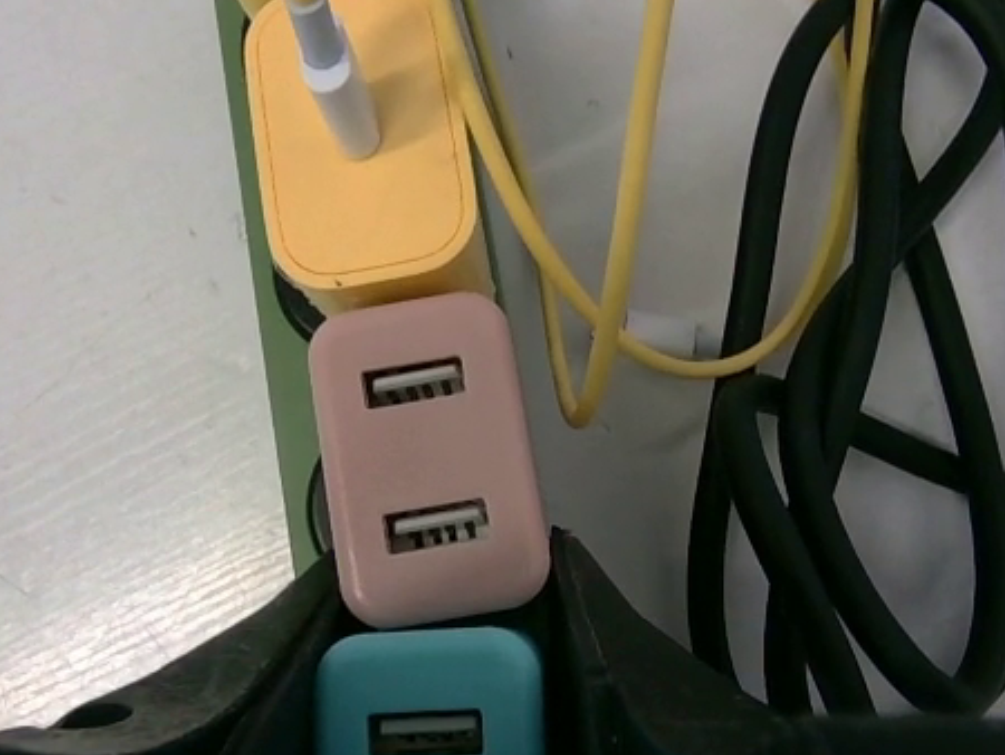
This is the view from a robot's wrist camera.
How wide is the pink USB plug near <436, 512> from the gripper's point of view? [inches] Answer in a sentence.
For the pink USB plug near <436, 512>, the width is 1 in.
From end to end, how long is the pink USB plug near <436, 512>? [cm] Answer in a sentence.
At full length, the pink USB plug near <436, 512> measures close to 4 cm.
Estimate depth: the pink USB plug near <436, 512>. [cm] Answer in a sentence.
Seen from the camera, the pink USB plug near <436, 512> lies at a depth of 10 cm.
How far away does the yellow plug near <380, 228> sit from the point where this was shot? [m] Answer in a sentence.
Seen from the camera, the yellow plug near <380, 228> lies at a depth of 0.10 m.
